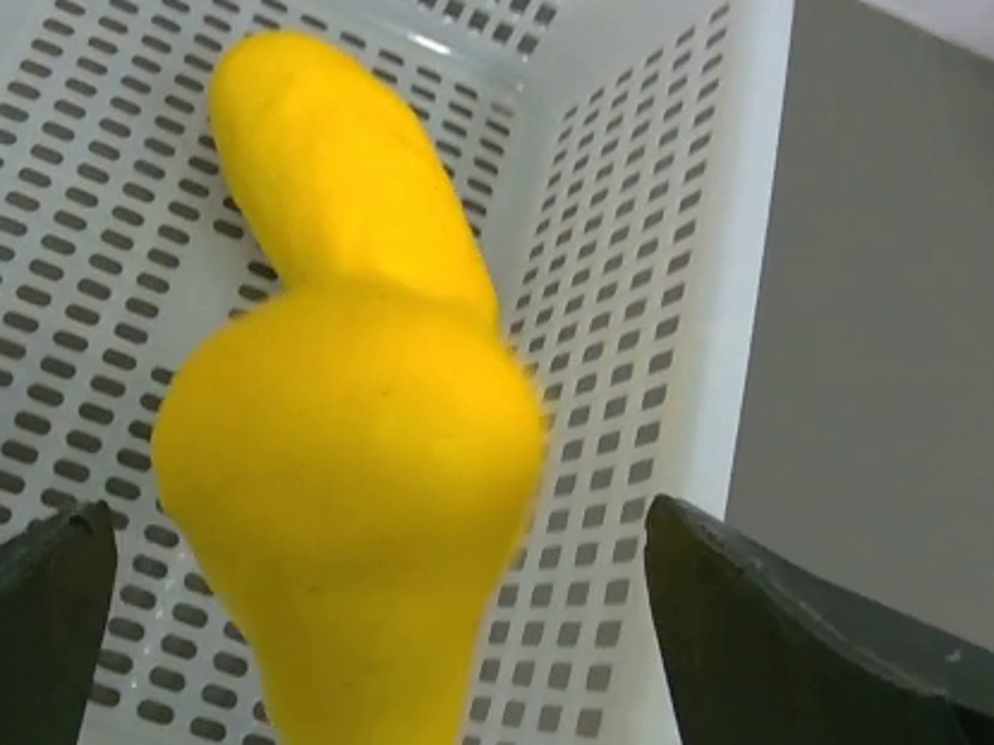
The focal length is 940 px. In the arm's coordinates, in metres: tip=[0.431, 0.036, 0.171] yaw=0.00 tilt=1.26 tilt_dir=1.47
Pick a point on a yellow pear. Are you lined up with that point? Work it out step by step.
Yellow pear: at (358, 521)
Where the gripper would land if lowered vertically: (293, 593)
Error right in the picture ≈ 0.011 m
Error up in the picture ≈ 0.014 m
Picture right, in the arm's axes = (cos(yaw), sin(yaw)) = (cos(0.00), sin(0.00)) = (1.000, 0.000)
Picture up, in the arm's axes = (-sin(yaw), cos(yaw)) = (0.000, 1.000)
Move = error right * picture right + error up * picture up = 0.011 * (1.000, 0.000) + 0.014 * (0.000, 1.000) = (0.011, 0.014) m
New position = tip + move = (0.431, 0.036) + (0.011, 0.014) = (0.442, 0.050) m
Length of the move = sqrt(0.011^2 + 0.014^2) = 0.018 m
Lined up (within 0.02 m)? 0.018 < 0.02, so yes
